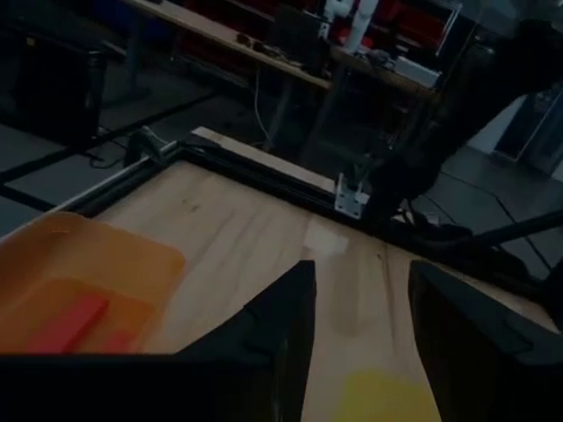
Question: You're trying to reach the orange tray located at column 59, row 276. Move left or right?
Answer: left

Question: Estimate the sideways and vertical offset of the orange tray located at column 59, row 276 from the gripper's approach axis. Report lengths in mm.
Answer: 266 left, 120 down

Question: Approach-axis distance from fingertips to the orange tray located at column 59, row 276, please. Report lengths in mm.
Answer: 216

